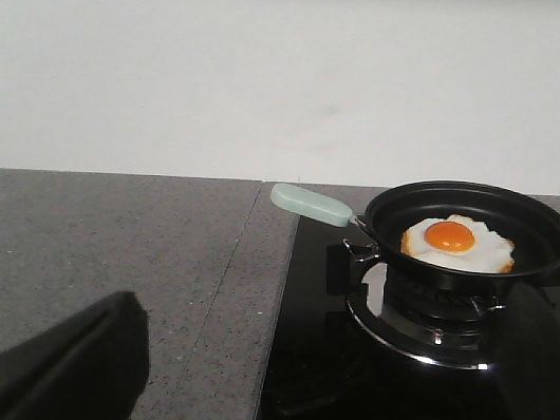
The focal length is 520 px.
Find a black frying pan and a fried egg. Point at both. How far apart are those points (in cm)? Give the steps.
Black frying pan: at (541, 235), depth ≈ 43.9 cm
Fried egg: at (456, 246), depth ≈ 41.2 cm
Offset across the image ≈ 7.7 cm
Depth offset = 43.9 − 41.2 = 2.7 cm
Total distance = √(offset across the image² + depth offset²) = √(7.7² + 2.7²) = 8.2 cm
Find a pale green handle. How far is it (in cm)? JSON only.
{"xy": [309, 204], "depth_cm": 38.6}
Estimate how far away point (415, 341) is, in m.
0.402
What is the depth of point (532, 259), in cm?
42.0
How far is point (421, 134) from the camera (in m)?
0.680
